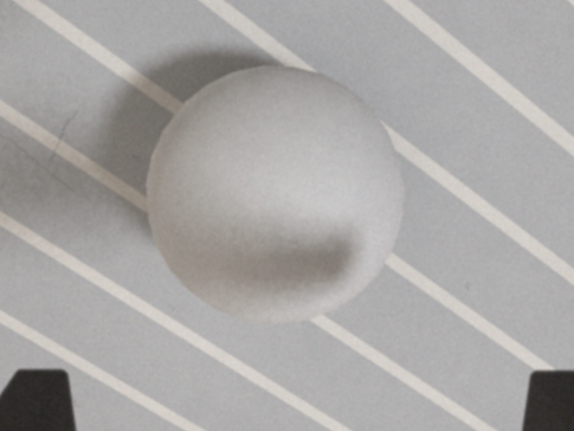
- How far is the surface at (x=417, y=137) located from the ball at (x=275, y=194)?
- 7.7 cm.
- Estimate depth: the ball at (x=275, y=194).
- 14.4 cm.
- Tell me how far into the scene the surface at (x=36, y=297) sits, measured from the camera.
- 22.6 cm.
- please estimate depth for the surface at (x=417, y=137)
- 20.6 cm.
